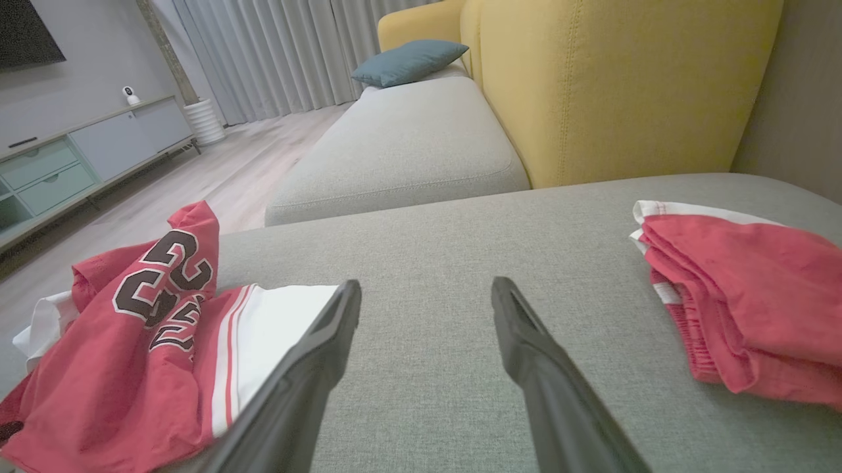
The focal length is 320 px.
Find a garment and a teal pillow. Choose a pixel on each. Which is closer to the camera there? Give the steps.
Garment: pixel (746, 273), depth ≈ 18.6 cm
Teal pillow: pixel (398, 66), depth ≈ 151.0 cm
Depths: 18.6 < 151.0
Closer: garment
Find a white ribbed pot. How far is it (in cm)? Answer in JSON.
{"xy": [208, 130], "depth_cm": 303.0}
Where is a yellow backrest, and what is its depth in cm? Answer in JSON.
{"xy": [621, 79], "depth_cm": 44.4}
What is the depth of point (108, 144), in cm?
203.1
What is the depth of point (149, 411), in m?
0.218
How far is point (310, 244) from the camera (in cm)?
41.6
